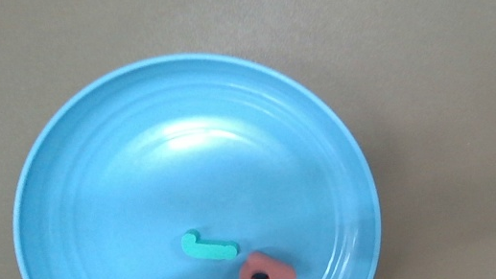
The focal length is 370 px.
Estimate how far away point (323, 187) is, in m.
0.220
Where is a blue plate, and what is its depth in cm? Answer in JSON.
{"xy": [211, 144], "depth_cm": 21.5}
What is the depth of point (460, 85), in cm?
22.3
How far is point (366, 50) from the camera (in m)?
0.215
